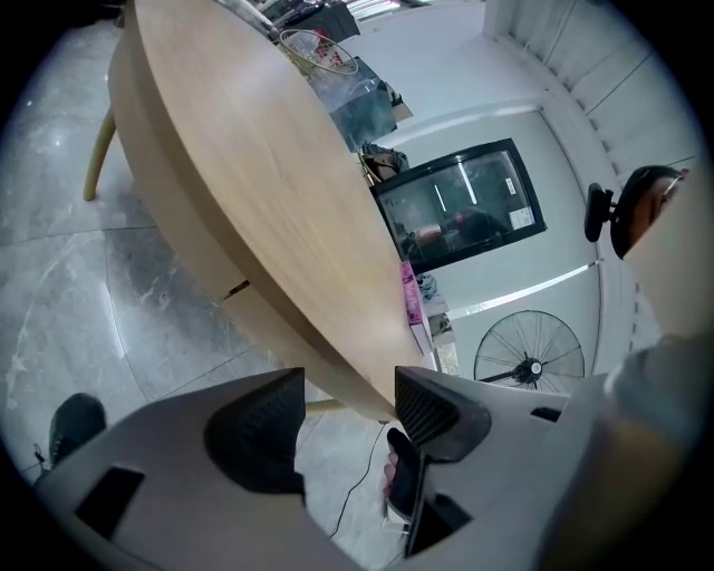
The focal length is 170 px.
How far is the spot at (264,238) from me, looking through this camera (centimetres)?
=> around 7.4 centimetres
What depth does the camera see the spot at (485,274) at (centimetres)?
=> around 134.5 centimetres
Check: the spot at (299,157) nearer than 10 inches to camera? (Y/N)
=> Y
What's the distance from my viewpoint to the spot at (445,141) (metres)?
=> around 1.204 metres
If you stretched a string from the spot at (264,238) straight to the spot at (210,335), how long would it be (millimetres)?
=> around 493 millimetres
